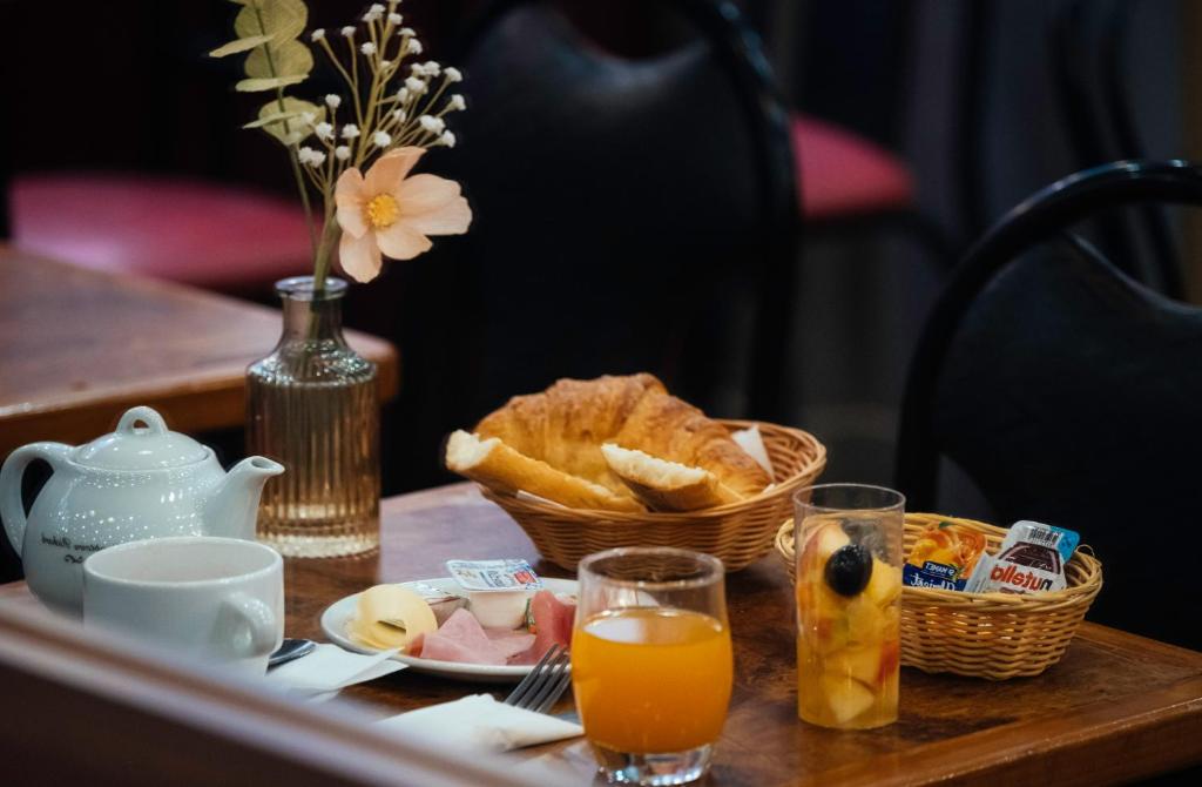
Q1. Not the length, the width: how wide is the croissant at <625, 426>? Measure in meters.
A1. Approx. 0.082 m

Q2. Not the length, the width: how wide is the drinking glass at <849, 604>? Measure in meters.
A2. Approx. 0.050 m

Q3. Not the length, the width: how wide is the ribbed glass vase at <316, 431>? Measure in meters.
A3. Approx. 0.080 m

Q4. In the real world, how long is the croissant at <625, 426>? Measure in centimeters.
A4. Approx. 17.4 cm

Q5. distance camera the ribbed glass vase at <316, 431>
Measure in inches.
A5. Approx. 66.6 in

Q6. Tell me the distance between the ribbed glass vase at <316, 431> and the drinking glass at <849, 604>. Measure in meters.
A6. Approx. 0.418 m

